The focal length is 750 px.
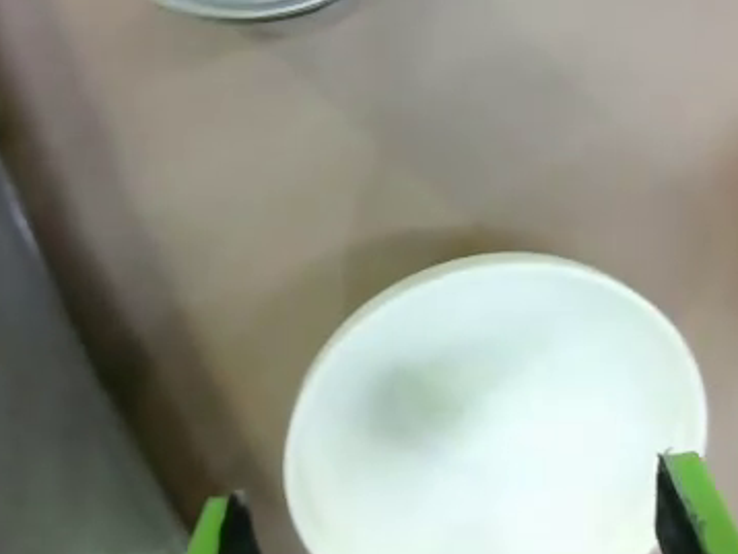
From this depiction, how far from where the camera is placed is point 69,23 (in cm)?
17.7

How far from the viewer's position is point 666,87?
215 millimetres

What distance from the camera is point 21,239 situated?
0.189m

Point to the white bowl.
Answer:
(491, 437)

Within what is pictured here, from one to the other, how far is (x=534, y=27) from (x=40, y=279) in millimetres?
156

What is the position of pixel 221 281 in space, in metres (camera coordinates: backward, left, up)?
(-0.205, 0.041, -0.001)

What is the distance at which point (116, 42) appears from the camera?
0.181m

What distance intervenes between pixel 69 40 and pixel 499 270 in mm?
129

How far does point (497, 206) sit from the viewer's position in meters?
0.215

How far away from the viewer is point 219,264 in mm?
204

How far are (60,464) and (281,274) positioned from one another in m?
0.090

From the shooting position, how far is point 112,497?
0.708ft

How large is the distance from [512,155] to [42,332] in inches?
5.64

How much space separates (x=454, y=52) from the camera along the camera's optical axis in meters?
0.199

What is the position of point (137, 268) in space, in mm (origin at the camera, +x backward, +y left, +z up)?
(-200, 64, 2)
